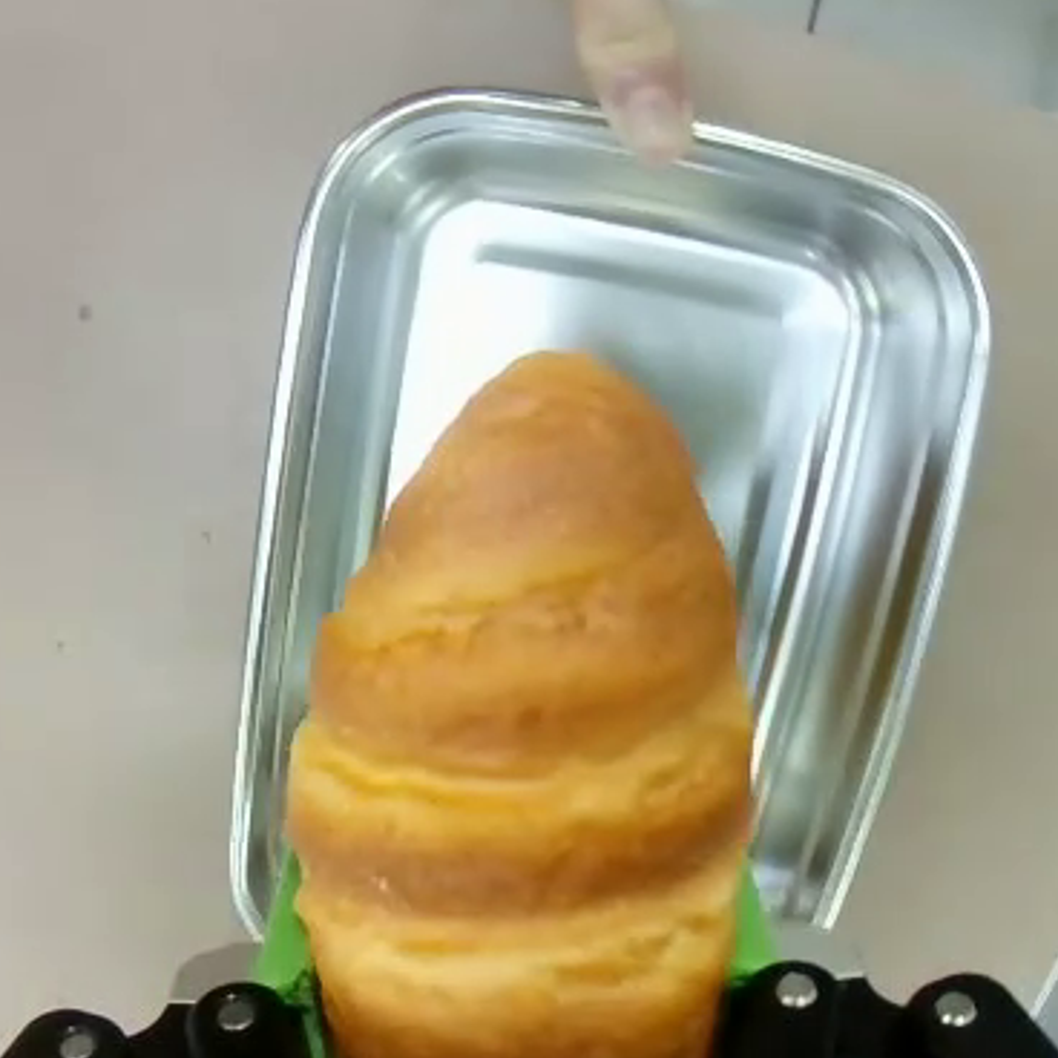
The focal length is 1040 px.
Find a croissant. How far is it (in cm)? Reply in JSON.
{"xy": [524, 783], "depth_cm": 10.1}
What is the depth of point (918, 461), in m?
0.191
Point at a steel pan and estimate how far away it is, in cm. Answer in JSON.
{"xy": [294, 452], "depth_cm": 19.0}
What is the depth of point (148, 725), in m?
0.264
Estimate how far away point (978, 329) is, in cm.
16.6
